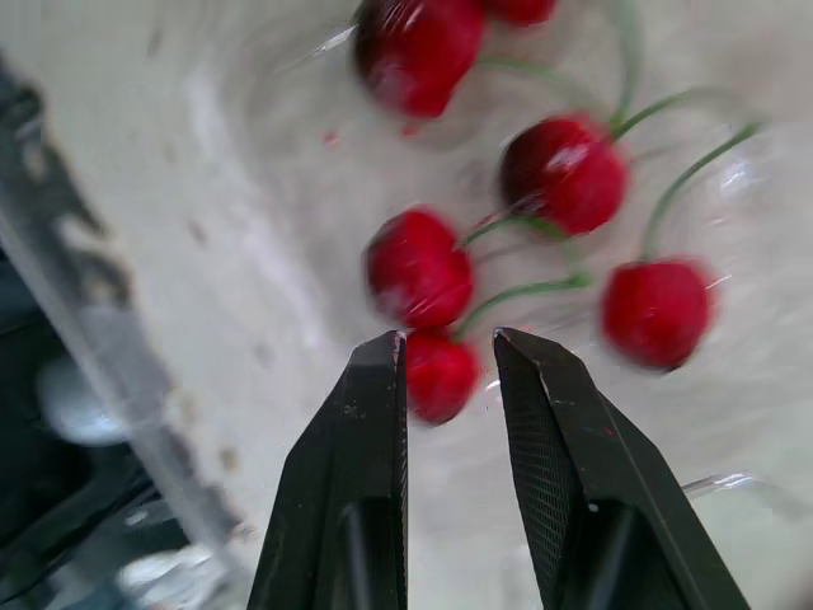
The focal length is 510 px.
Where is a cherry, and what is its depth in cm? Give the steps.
Pixel: (438, 376)
Edges: (443, 333), (443, 422)
Apparent span = 422 - 333 = 89 px
True span ≈ 2.5 cm
Depth = focal length * true span / apparent span = 510 * 2.5 / 89 = 14.3 cm
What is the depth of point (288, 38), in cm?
13.1
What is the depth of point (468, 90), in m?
0.130
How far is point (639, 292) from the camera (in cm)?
11.9
